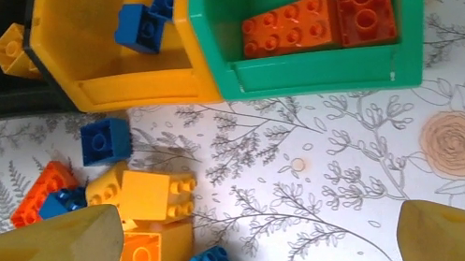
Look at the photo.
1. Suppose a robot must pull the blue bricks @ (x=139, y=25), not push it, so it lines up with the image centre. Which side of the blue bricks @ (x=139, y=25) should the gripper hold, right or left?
Right
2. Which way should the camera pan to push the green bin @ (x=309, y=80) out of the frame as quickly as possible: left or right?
Left
